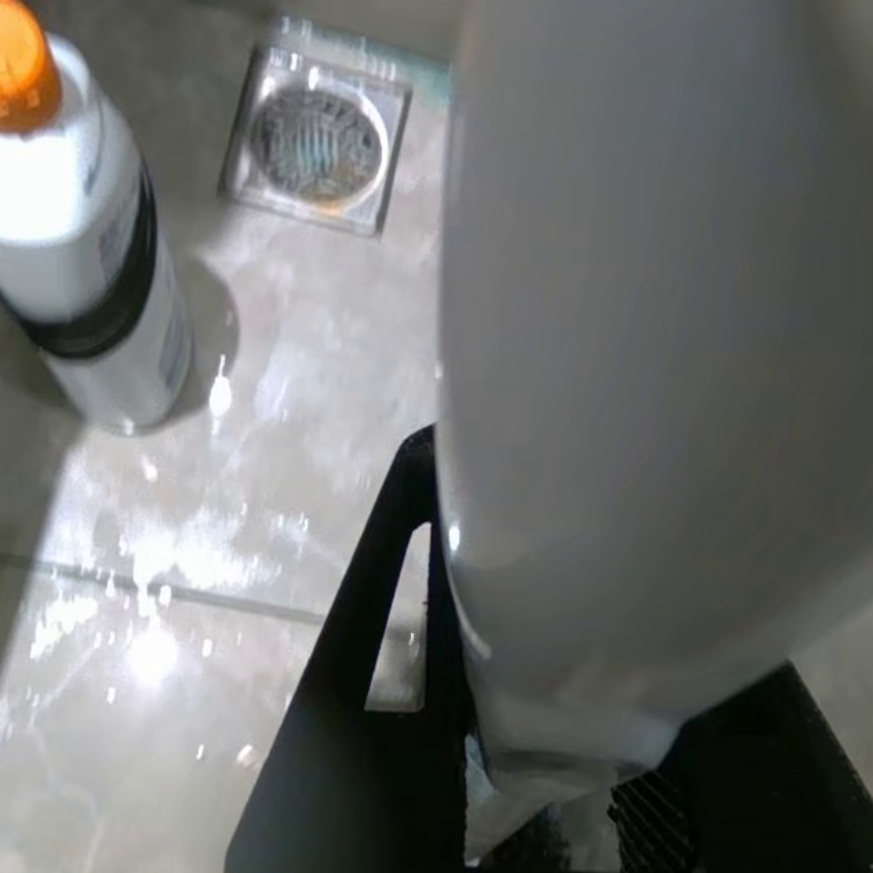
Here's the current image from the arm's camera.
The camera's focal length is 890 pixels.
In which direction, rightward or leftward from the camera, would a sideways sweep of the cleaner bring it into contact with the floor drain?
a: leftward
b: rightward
b

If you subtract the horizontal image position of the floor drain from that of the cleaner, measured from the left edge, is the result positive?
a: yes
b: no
b

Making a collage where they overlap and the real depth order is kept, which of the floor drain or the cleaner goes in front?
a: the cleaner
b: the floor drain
a

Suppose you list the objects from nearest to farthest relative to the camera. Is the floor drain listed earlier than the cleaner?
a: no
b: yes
a

